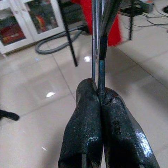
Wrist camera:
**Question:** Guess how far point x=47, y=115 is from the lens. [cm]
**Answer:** That's 88.5 centimetres.

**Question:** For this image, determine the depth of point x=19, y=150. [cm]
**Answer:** 77.4 centimetres.

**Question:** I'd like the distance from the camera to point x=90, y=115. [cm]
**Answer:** Maybe 6.2 centimetres.

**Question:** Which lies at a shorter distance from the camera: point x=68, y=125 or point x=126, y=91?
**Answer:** Point x=68, y=125 is closer to the camera.

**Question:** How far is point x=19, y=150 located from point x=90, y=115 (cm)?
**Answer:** Roughly 86.7 centimetres.

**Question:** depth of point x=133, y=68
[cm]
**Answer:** About 99.6 centimetres from the camera.

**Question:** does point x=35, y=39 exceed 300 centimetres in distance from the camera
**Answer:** no

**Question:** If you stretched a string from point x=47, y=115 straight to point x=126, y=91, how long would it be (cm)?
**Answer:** The distance is about 51.5 centimetres.

